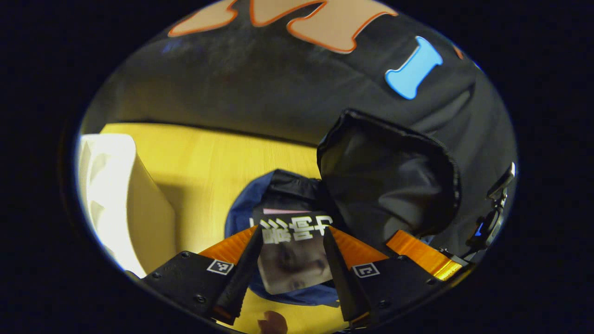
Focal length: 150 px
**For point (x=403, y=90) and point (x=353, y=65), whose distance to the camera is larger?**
point (x=403, y=90)

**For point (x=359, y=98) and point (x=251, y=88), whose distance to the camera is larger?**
point (x=359, y=98)

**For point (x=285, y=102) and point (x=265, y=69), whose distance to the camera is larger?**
point (x=285, y=102)

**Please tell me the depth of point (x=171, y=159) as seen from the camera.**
roughly 24.5 cm

